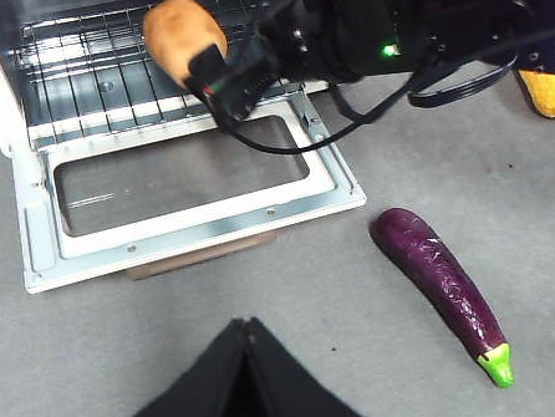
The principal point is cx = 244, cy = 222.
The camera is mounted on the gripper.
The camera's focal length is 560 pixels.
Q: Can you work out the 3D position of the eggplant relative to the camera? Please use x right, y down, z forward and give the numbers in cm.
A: (13.5, 1.0, 48.1)
